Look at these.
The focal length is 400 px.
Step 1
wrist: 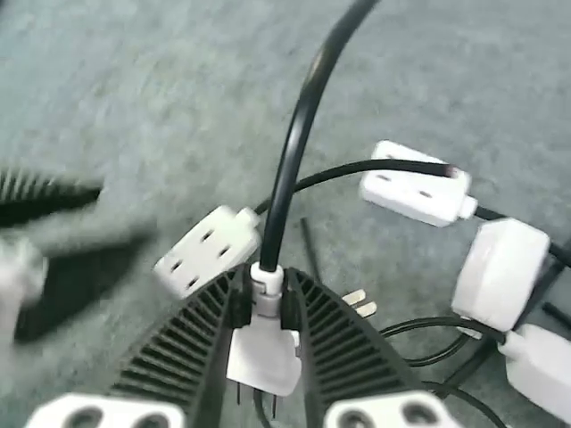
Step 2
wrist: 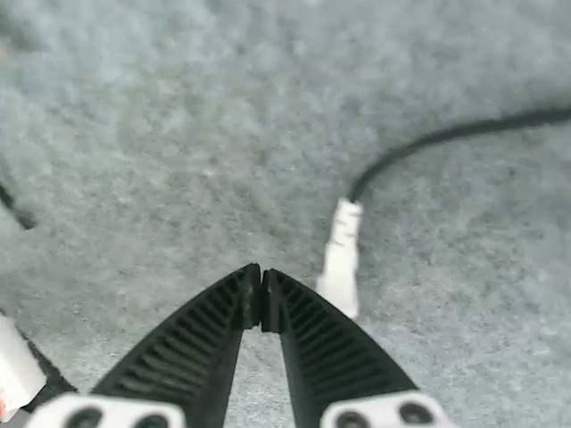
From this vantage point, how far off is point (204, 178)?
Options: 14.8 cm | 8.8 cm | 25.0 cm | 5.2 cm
14.8 cm
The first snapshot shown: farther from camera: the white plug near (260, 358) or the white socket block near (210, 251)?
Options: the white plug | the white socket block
the white socket block
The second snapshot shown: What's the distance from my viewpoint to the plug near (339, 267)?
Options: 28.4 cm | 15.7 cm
15.7 cm
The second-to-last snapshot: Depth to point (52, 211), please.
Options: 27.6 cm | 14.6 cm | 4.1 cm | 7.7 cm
14.6 cm
